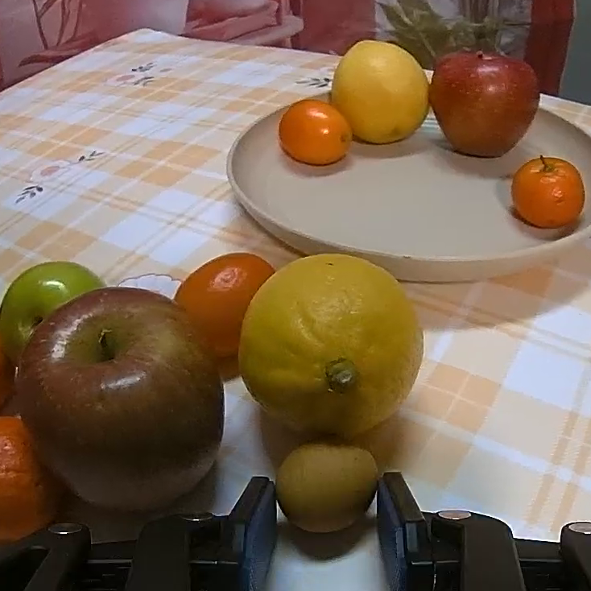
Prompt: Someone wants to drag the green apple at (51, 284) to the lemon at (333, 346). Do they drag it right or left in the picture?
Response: right

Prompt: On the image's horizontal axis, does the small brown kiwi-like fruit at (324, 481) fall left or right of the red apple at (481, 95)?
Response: left

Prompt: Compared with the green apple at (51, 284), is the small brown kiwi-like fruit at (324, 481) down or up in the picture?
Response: down

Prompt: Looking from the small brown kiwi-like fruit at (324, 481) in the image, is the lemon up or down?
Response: up

